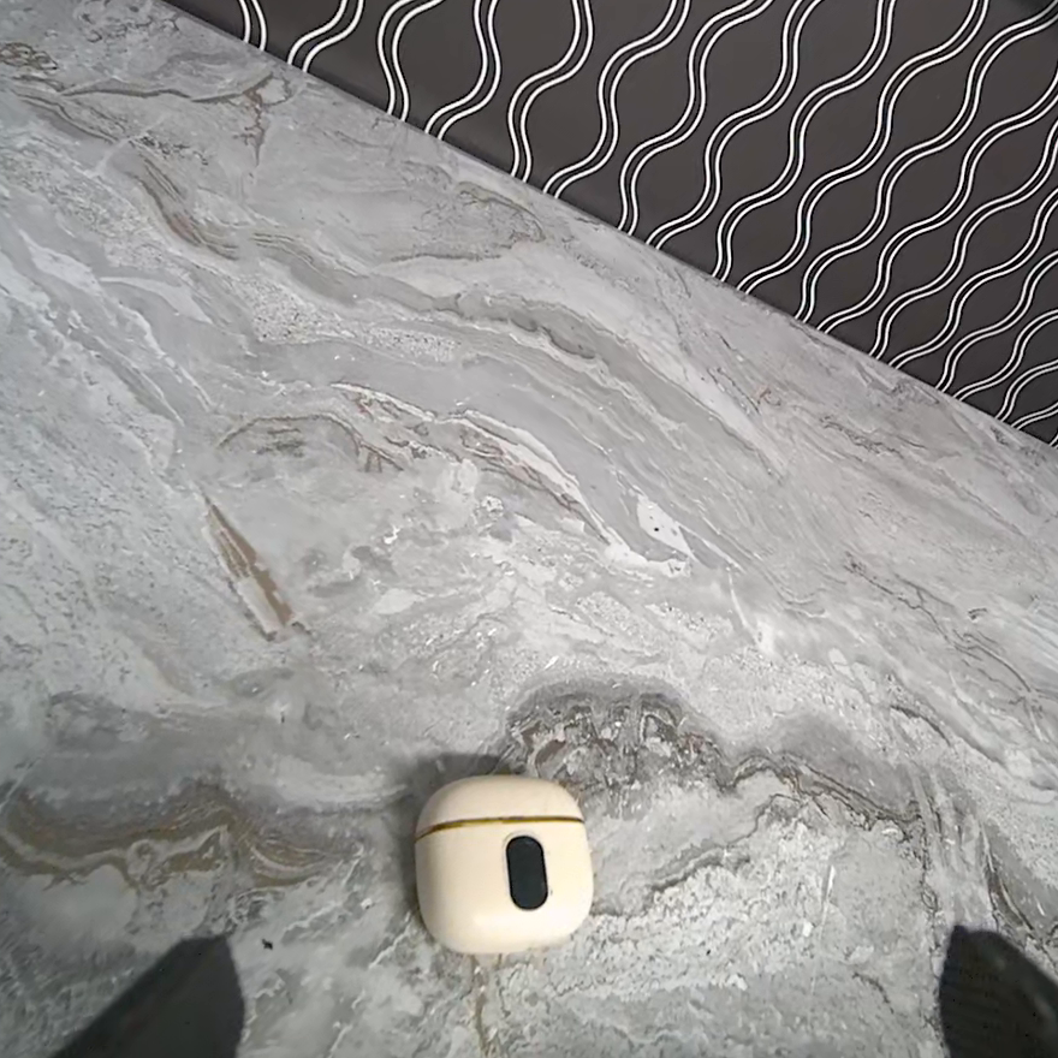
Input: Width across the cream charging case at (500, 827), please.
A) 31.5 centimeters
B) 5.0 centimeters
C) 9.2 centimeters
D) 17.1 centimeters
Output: B
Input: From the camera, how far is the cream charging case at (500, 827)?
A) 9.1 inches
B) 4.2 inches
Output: A
